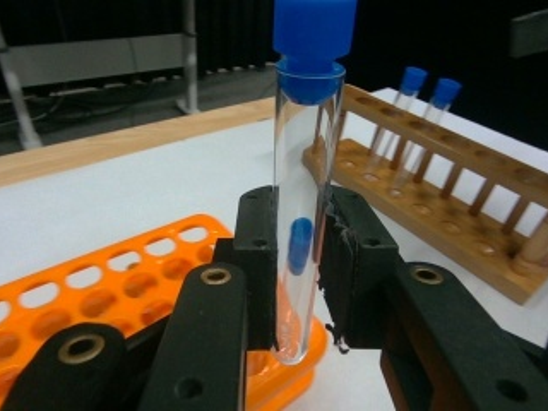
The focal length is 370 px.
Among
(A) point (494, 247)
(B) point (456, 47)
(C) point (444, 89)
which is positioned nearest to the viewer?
(C) point (444, 89)

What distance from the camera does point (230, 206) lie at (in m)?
0.342

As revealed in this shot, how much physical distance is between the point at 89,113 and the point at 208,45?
873 millimetres

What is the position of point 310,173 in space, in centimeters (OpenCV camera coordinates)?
(0.7, -0.6, 7.5)

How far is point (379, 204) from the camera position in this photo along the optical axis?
357 mm

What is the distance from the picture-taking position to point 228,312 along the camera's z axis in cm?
6.1

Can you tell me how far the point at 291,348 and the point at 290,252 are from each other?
1.36 inches

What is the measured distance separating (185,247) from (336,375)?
118 millimetres

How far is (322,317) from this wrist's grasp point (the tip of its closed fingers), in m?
0.156

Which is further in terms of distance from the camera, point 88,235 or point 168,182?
point 168,182

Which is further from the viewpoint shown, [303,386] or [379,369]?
[379,369]

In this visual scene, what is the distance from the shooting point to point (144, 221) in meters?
0.312

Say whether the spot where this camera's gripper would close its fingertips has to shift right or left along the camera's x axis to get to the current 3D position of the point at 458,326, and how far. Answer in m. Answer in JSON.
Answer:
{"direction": "right", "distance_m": 0.022}

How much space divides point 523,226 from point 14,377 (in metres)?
0.407

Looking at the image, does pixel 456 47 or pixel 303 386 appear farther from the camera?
pixel 456 47

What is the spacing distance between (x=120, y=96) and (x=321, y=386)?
2.125 meters

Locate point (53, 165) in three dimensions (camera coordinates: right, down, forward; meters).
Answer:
(-0.240, -0.044, 0.397)

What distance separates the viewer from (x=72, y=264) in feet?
0.669

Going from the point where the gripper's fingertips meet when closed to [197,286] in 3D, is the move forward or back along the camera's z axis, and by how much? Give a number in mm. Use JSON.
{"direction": "back", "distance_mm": 46}

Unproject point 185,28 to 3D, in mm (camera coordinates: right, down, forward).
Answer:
(-400, -802, 1667)

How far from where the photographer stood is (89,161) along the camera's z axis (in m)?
0.411

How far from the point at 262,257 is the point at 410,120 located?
11.25 inches

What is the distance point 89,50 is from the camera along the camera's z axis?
1503mm

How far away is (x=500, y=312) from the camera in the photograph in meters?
0.274

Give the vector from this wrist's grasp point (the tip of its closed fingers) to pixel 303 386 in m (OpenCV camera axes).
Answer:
(0.009, 0.087, 0.080)

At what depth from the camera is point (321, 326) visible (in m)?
0.191

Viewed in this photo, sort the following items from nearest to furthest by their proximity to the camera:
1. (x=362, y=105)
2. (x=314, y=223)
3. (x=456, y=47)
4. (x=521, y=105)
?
(x=314, y=223) → (x=362, y=105) → (x=521, y=105) → (x=456, y=47)
